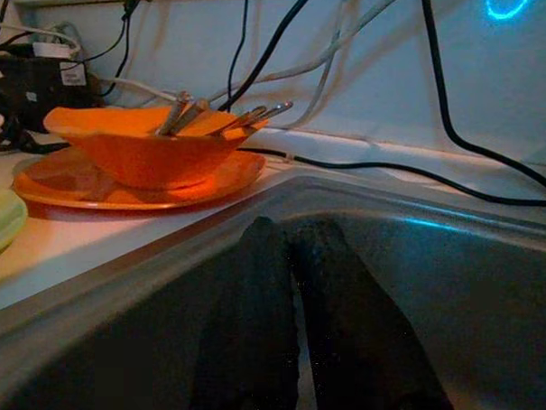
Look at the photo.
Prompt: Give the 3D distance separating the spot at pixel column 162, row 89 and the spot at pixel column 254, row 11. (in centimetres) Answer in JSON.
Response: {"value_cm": 19.5}

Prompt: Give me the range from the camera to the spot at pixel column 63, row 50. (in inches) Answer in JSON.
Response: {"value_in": 22.4}

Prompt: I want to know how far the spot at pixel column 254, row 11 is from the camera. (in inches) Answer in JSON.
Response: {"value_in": 17.3}

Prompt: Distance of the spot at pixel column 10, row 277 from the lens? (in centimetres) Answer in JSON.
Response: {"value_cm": 19.2}

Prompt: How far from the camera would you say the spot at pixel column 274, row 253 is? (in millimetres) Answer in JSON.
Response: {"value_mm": 80}

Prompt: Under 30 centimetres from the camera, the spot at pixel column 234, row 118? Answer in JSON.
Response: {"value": false}

